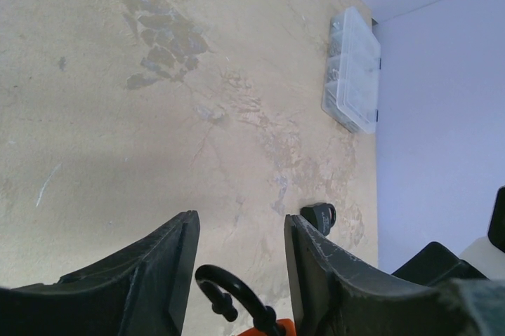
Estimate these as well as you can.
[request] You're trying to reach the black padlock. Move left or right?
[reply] right
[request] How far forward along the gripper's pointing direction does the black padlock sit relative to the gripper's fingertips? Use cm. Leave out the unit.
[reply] 17.6
